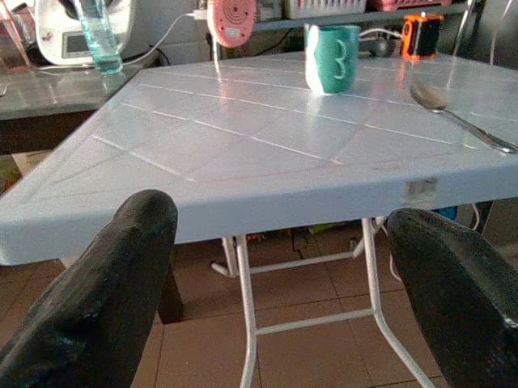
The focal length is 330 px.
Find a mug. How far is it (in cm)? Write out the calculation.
Pixel: (329, 46)
Edge pixels: (306, 58), (356, 59)
Size in pixels = sqrt((356 - 306)^2 + (59 - 58)^2) = 50 px
True size ≈ 7.5 cm
Distance from the camera = focal length * true size / size in pixels = 330 * 7.5 / 50 = 49.5 cm
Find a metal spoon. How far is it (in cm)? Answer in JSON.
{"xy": [426, 97], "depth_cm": 43.4}
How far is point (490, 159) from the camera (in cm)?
30.8
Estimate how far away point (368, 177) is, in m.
0.294
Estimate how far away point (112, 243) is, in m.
0.071
